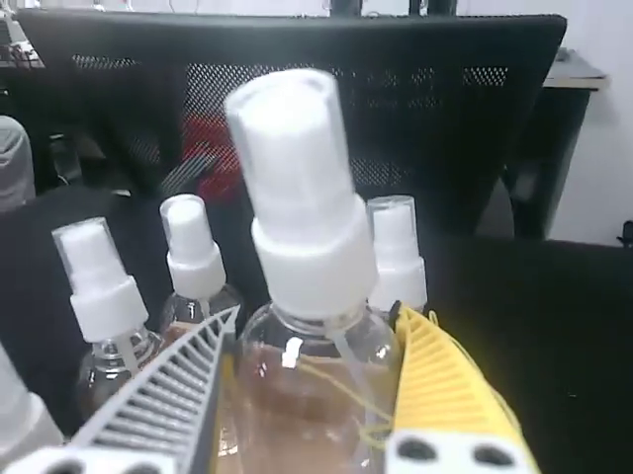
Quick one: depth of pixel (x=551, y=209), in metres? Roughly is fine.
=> 1.48 metres.
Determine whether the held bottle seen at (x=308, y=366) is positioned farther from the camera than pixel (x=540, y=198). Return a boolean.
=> False
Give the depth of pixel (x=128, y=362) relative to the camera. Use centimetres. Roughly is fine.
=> 20 centimetres.
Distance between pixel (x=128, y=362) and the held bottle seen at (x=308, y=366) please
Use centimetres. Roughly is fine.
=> 13 centimetres.
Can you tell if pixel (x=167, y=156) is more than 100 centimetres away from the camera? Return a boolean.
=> False
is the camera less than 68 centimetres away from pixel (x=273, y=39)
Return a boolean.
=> True
